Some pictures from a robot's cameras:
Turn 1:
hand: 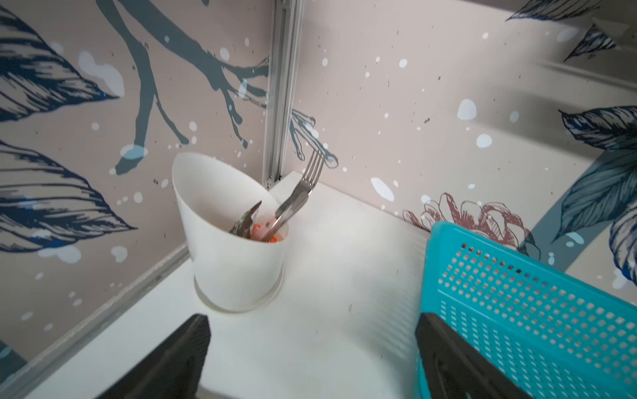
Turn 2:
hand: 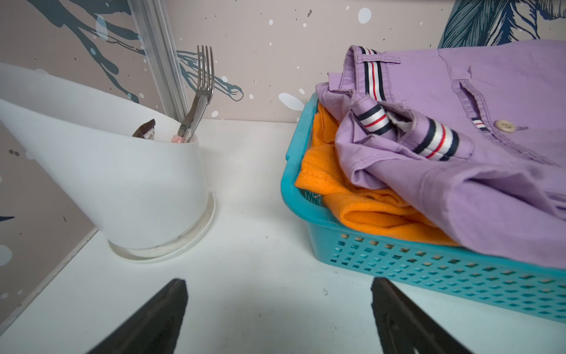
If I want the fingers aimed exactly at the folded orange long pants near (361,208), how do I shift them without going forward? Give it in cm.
Right: 4.5 cm; up: 2.2 cm
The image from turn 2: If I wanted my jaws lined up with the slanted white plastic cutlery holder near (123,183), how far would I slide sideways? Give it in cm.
Left: 12.0 cm
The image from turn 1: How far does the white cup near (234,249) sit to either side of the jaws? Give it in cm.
Left: 7.5 cm
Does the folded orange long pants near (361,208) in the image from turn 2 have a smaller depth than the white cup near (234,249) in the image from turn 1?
Yes
